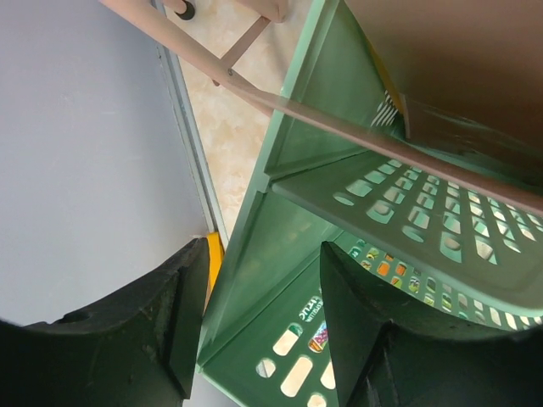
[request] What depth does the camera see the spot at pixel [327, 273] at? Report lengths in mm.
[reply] 126 millimetres
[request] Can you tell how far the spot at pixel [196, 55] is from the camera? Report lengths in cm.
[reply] 22.2 centimetres
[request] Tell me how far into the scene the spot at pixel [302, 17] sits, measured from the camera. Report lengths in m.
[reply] 0.367 metres
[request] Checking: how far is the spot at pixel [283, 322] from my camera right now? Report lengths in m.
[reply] 0.173 metres
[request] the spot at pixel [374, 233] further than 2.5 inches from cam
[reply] Yes
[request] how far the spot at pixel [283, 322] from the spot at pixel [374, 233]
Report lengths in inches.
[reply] 3.3 inches
